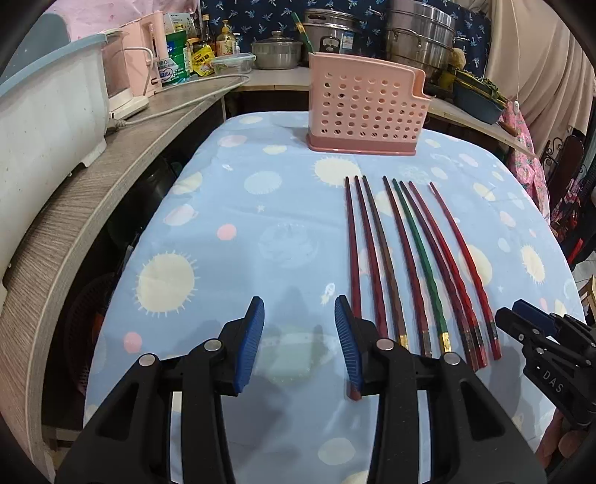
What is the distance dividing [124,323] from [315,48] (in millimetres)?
914

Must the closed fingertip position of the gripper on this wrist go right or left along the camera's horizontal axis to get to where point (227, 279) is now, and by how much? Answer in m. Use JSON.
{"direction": "left", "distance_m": 0.060}

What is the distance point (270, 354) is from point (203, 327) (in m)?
0.06

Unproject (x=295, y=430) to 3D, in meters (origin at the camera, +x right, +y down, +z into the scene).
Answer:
(-0.002, 0.125, 0.114)

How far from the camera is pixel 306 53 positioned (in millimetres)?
637

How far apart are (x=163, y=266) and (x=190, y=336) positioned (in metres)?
0.08

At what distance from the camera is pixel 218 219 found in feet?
0.75

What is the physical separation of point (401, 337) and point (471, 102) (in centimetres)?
84.9

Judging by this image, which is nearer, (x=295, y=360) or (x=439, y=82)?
(x=295, y=360)

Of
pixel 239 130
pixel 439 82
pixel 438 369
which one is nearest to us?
pixel 438 369

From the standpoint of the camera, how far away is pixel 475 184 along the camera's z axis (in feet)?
0.96

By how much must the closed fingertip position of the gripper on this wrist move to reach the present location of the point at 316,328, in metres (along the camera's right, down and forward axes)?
(0.013, 0.030, 0.031)

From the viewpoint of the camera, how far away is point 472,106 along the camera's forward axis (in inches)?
20.56

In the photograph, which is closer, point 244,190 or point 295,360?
point 295,360

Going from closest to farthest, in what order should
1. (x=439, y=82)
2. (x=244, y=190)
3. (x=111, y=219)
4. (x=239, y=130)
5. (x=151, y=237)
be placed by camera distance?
1. (x=151, y=237)
2. (x=244, y=190)
3. (x=239, y=130)
4. (x=111, y=219)
5. (x=439, y=82)

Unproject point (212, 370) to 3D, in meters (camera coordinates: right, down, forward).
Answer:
(-0.029, 0.044, 0.065)

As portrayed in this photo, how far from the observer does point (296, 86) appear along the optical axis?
0.48 metres

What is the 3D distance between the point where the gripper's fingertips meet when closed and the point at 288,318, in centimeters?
4.3

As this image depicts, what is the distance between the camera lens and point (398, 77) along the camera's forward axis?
0.736 feet

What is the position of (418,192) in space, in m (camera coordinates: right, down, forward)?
(0.152, -0.063, 0.260)

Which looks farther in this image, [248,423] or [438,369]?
[248,423]

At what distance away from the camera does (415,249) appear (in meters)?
0.21

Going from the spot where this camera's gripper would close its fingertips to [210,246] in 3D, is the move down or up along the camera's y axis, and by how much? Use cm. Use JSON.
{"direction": "up", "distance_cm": 3.0}

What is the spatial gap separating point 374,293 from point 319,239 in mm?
72

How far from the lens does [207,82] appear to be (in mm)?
431

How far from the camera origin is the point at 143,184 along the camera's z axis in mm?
379

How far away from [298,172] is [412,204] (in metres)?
0.15
